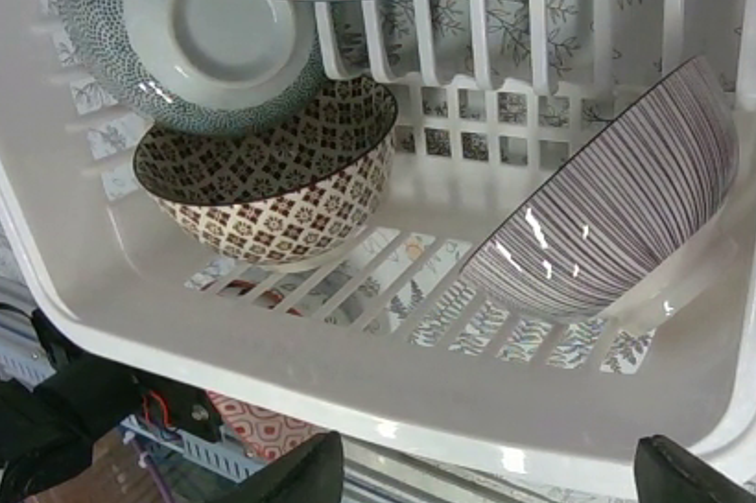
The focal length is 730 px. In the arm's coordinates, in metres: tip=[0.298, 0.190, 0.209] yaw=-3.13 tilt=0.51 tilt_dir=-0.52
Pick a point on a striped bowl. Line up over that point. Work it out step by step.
Striped bowl: at (651, 179)
Spot straight below the gripper: (624, 193)
Gap right in the image ~ 0.007 m
Gap up in the image ~ 0.003 m
Image right, in the arm's axes = (cos(yaw), sin(yaw)) = (cos(-3.13), sin(-3.13)) = (-1.000, -0.012)
Image up, in the arm's axes = (-sin(yaw), cos(yaw)) = (0.012, -1.000)
Move = gap right * image right + gap up * image up = 0.007 * (-1.000, -0.012) + 0.003 * (0.012, -1.000) = (-0.007, -0.003) m
Target = tip + move = (0.298, 0.190) + (-0.007, -0.003) = (0.291, 0.187) m
Length of the move = sqrt((-0.007)**2 + (-0.003)**2) = 0.008 m
Already lined up (within 0.02 m)? 0.008 < 0.02, so yes
